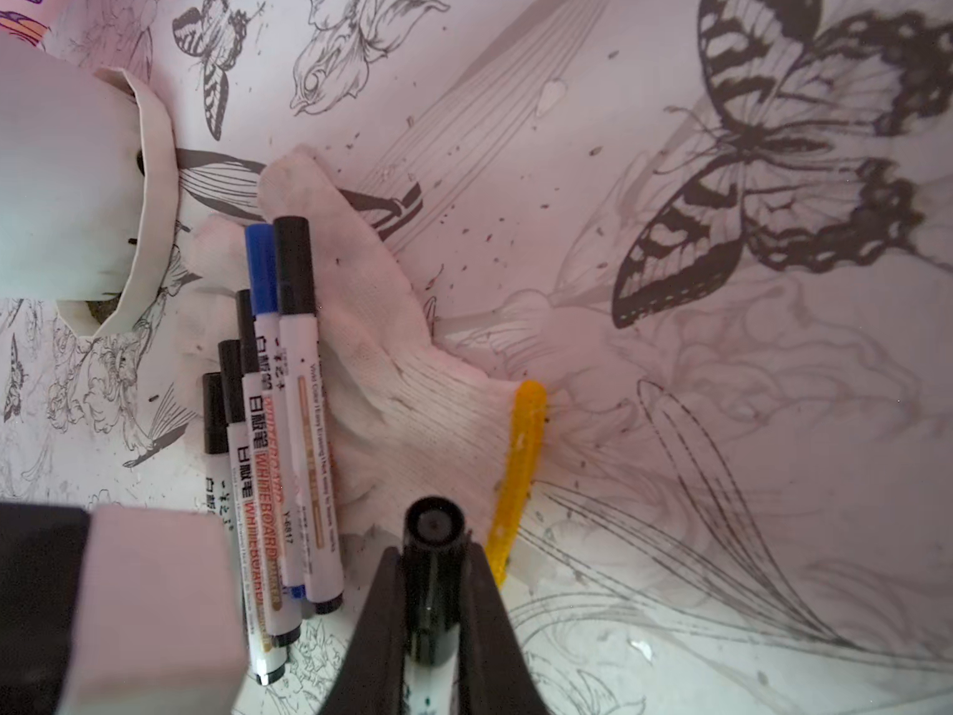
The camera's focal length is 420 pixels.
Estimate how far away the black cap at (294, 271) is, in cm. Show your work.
Physical size ≈ 3.4 cm
Edges: (291, 216), (298, 313)
Size in the image = √((298 − 291)² + (313 − 216)²) = 97 px
Distance from the camera = focal length × physical size ÷ size in the image = 420 × 3.4 ÷ 97 = 14.7 cm
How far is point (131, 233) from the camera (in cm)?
25.1
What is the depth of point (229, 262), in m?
0.203
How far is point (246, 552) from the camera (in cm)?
18.0
